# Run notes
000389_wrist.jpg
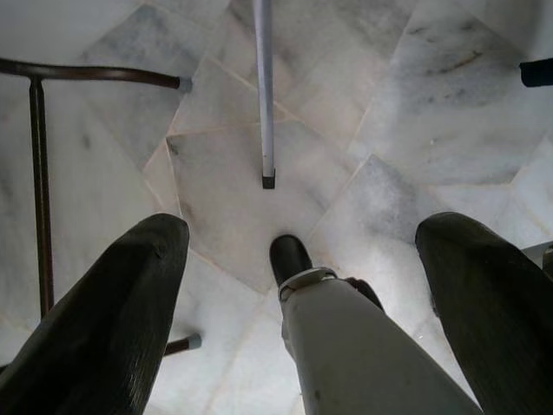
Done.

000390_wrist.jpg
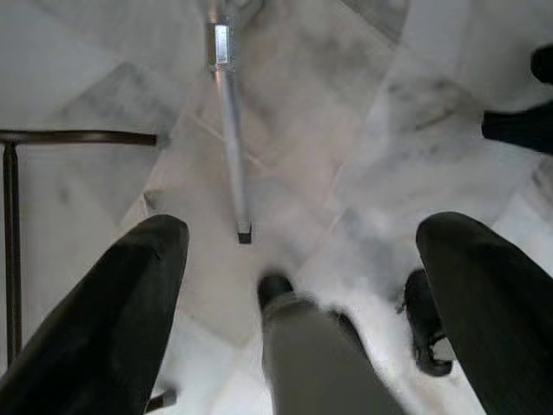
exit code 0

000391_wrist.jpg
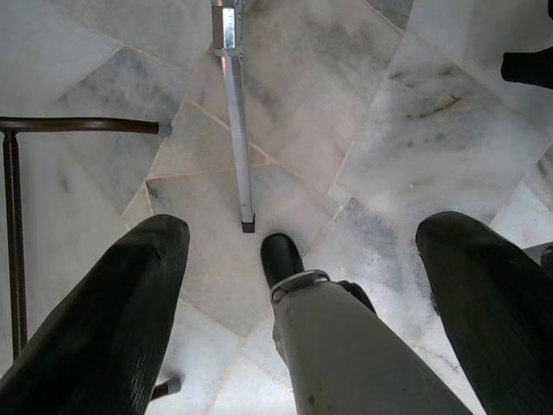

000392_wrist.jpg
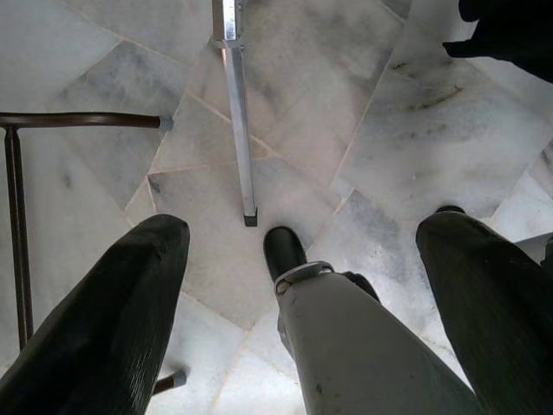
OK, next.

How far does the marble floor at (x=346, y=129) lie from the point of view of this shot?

613 millimetres from the camera.

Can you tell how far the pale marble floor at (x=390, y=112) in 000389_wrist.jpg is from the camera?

The depth is 612 millimetres.

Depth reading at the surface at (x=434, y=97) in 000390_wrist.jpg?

Maybe 627 millimetres.

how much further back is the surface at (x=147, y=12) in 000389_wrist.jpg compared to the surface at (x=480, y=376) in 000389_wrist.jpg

Roughly 540 millimetres farther from the camera.

